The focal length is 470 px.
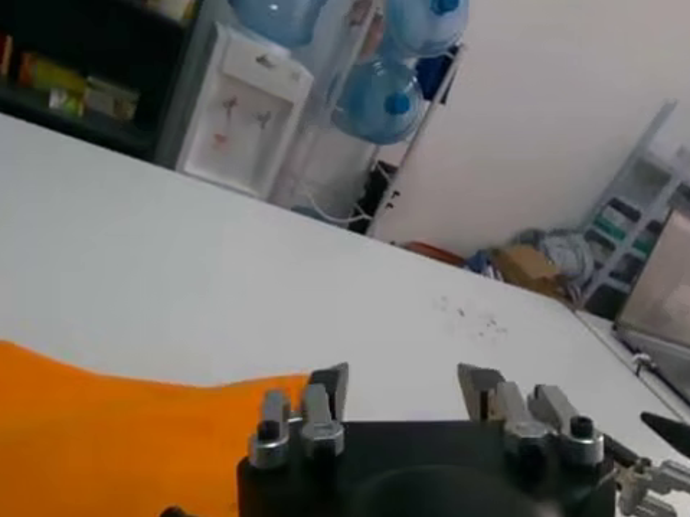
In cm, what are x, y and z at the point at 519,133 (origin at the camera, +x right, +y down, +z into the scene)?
(82.5, -59.1, 217.4)

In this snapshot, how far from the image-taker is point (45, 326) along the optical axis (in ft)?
1.022

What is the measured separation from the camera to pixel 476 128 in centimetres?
211.1

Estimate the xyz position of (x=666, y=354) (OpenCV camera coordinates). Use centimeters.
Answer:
(58.5, 17.6, 80.5)

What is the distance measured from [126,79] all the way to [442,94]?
1.069m

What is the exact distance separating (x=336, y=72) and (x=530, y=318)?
121.8cm

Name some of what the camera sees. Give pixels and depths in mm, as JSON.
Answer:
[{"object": "shirt", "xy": [82, 429], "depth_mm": 257}]

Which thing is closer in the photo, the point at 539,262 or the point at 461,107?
the point at 461,107

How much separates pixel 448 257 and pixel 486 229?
0.807 ft

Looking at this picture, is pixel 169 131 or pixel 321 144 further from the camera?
pixel 321 144

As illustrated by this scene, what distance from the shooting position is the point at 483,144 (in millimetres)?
2166

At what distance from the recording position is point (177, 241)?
467 millimetres

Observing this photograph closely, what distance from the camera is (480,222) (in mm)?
2393

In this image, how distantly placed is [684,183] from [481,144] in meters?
1.240

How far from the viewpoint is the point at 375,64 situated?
5.256 ft

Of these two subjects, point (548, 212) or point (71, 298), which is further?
point (548, 212)

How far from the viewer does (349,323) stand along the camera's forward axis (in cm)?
47.5

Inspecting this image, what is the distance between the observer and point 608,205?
8.039 feet
